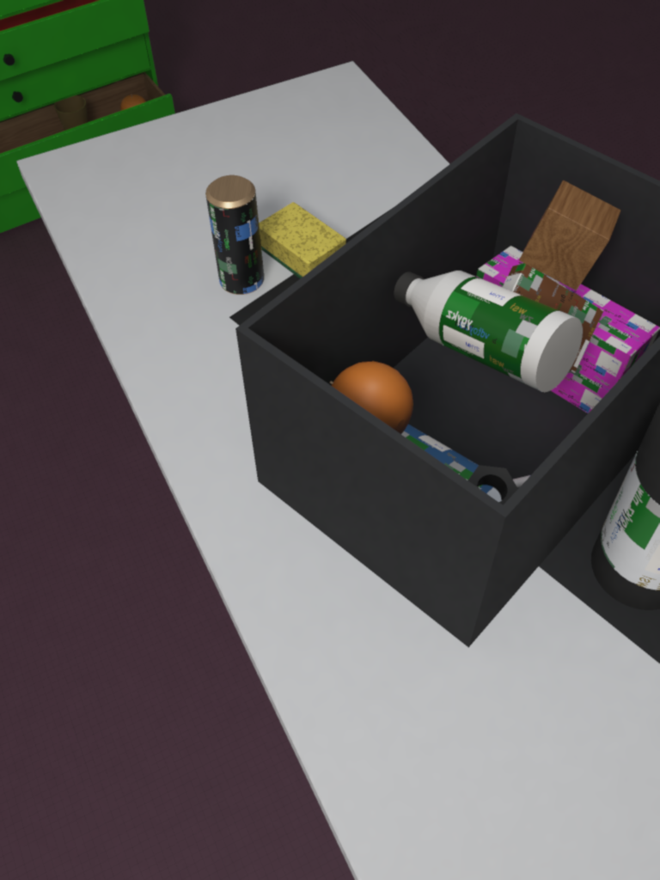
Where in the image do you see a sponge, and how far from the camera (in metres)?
(298, 239), 1.029 metres

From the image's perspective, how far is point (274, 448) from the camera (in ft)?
2.608

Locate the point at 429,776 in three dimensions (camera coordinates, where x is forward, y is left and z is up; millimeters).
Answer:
(710, -80, -270)

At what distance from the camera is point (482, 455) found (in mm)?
888

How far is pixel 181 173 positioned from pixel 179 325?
274mm

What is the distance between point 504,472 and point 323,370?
0.703ft

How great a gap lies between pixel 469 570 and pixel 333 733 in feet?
0.605

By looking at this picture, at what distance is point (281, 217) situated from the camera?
3.452ft

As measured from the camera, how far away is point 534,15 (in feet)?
10.205

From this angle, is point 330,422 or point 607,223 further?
point 607,223

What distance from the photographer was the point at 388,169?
116.3 centimetres

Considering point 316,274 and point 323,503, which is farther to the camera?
point 323,503

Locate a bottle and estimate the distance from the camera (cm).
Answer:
(494,326), 74.2 cm

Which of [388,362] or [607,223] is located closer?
[607,223]

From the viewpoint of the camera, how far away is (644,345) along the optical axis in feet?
2.796

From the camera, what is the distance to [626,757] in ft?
2.350

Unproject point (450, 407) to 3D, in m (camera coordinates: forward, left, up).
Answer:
(0.924, -0.126, 0.034)

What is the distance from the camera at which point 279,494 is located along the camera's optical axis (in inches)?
33.77

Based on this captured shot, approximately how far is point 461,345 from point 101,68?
201.1 centimetres
